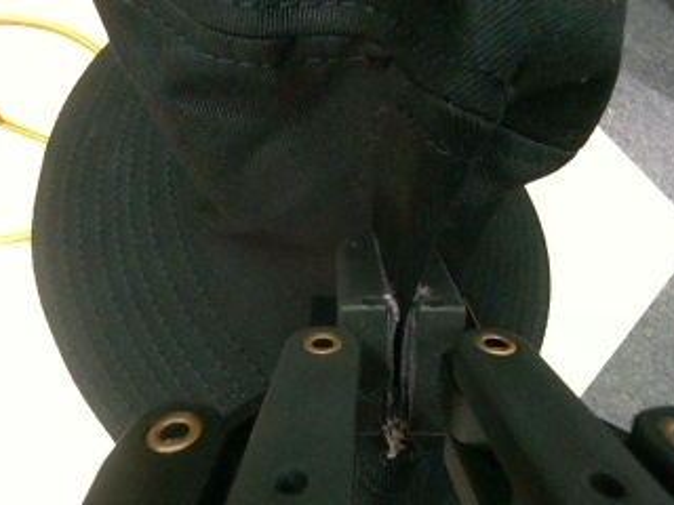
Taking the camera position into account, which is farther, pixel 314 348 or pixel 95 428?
pixel 95 428

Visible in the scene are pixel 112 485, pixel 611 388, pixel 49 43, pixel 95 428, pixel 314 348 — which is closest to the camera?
pixel 112 485

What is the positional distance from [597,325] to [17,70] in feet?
1.457

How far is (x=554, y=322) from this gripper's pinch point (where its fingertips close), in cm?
27.4

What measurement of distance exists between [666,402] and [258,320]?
128.4 centimetres

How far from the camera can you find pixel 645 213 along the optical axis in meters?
0.384

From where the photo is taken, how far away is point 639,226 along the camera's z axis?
0.378 m

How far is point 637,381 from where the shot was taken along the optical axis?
3.559ft

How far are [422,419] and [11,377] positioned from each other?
259 millimetres

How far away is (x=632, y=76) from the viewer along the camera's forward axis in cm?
131.1

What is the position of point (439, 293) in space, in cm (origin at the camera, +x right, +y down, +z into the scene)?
(1.9, 0.8, 8.7)

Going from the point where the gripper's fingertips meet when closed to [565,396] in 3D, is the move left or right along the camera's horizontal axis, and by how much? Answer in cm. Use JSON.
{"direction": "right", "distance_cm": 2.2}

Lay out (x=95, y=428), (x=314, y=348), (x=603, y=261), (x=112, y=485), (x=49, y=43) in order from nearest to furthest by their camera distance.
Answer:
(x=112, y=485) → (x=314, y=348) → (x=95, y=428) → (x=49, y=43) → (x=603, y=261)

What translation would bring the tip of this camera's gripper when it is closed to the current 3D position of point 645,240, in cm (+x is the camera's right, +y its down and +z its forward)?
(24.6, -1.6, 26.3)

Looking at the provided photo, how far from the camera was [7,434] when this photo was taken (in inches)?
9.62

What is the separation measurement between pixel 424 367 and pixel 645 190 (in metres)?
0.400

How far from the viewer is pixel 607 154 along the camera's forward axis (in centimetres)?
39.1

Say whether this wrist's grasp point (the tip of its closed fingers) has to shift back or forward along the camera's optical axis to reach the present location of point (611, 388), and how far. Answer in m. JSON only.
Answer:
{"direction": "forward", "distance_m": 0.953}

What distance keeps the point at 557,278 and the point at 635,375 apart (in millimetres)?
959

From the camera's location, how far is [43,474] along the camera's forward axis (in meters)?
0.243

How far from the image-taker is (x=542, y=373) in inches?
2.61

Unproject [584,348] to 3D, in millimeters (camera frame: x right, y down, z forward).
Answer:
(182, 71, 336)

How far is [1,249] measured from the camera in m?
0.268

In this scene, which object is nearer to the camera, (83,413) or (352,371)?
(352,371)

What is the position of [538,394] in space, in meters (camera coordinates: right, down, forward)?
(0.027, 0.019, 0.062)

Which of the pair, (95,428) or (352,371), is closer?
(352,371)

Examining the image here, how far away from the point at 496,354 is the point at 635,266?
365mm
